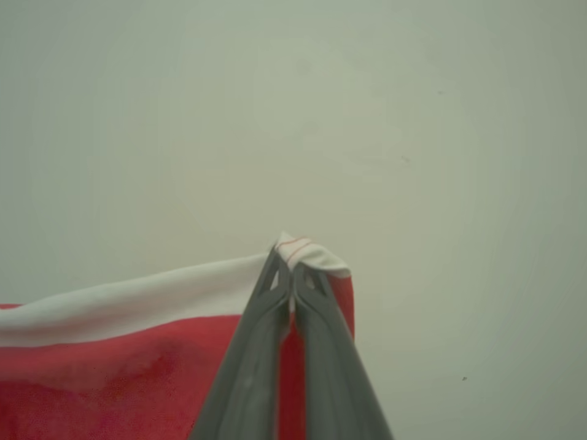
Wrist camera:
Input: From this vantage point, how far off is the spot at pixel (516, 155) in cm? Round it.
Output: 43
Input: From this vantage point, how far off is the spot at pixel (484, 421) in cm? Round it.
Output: 41
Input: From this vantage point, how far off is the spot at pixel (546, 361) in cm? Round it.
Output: 40
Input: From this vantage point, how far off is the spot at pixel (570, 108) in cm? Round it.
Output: 42
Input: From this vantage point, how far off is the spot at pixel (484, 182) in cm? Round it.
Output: 44
